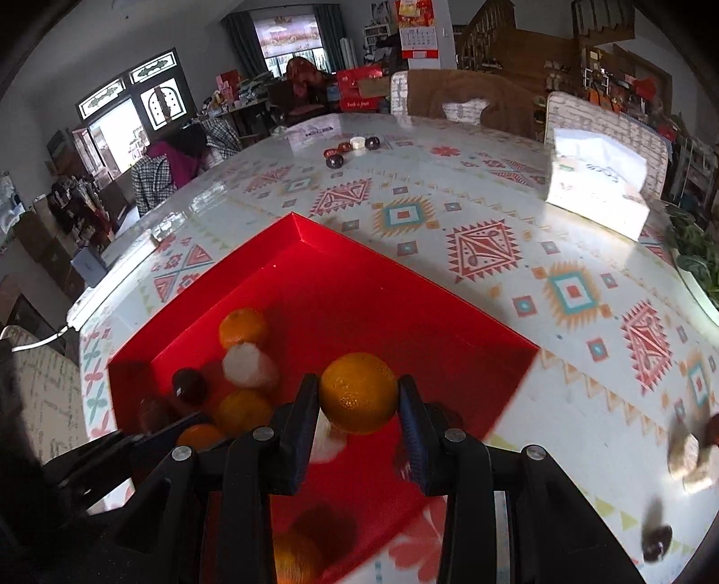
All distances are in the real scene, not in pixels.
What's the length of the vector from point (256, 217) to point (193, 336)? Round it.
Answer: 7 inches
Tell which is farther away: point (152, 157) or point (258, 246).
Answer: Point (152, 157)
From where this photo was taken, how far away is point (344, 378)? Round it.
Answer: 4 inches
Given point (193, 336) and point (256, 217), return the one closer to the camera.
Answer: Point (193, 336)
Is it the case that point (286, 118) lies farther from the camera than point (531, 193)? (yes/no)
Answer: Yes
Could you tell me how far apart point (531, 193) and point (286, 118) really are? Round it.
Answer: 129 inches
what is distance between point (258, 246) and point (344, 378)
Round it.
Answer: 7 inches
